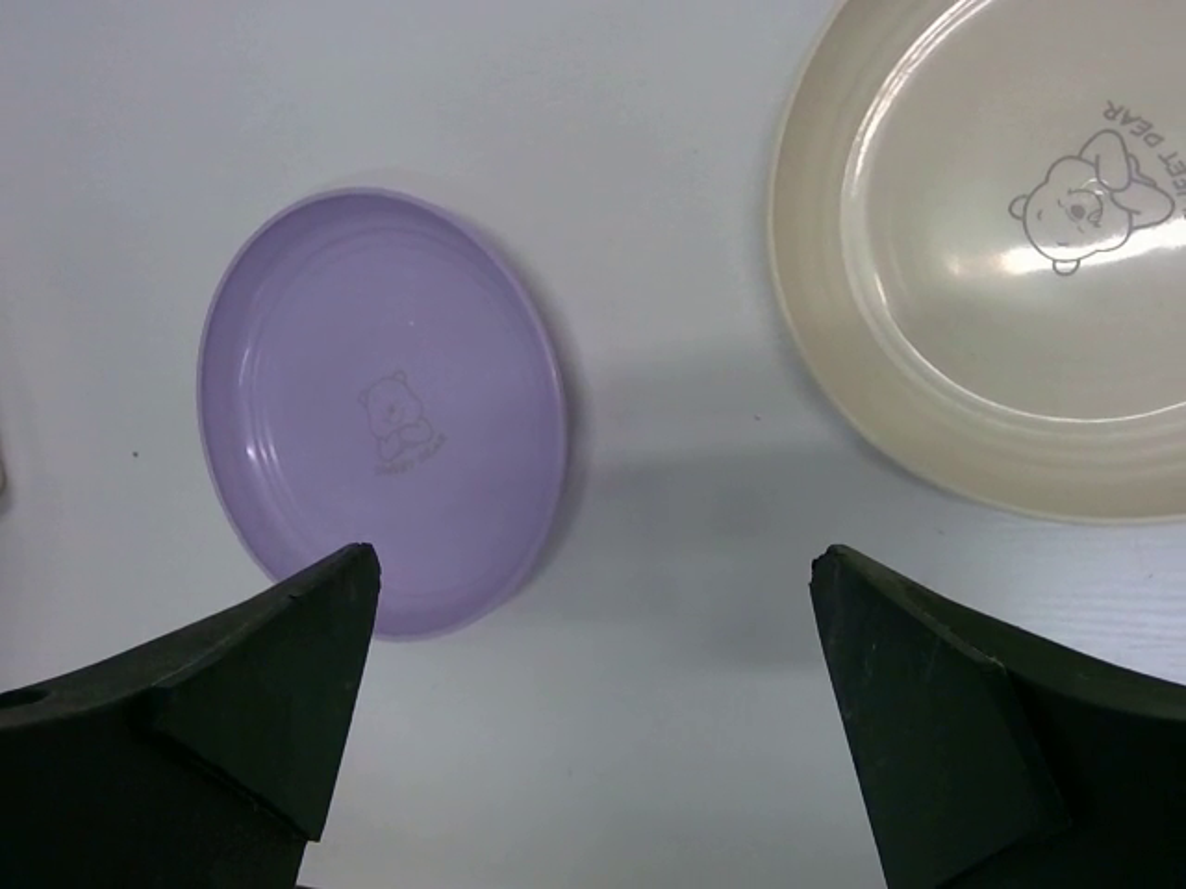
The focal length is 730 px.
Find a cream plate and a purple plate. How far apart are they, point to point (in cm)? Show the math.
Cream plate: at (977, 184), depth ≈ 23.5 cm
Purple plate: at (380, 393), depth ≈ 33.8 cm
Offset in the image plane ≈ 23.3 cm
Depth offset = 33.8 - 23.5 = 10.3 cm
Distance = √(offset in the image plane² + depth offset²) = √(23.3² + 10.3²) = 25.5 cm
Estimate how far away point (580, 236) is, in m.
0.29
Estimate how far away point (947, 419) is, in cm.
24.5
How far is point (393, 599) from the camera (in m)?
0.35
